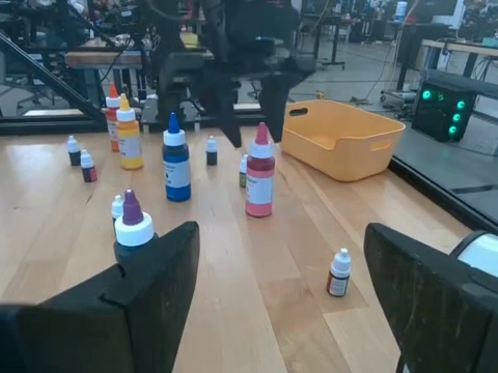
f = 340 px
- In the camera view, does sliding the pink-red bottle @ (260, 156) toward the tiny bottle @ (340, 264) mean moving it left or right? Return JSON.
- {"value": "right"}
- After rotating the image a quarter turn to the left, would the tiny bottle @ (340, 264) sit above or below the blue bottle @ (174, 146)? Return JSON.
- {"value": "above"}
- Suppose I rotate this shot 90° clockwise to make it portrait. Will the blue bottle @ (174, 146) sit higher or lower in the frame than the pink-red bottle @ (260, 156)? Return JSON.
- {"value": "higher"}
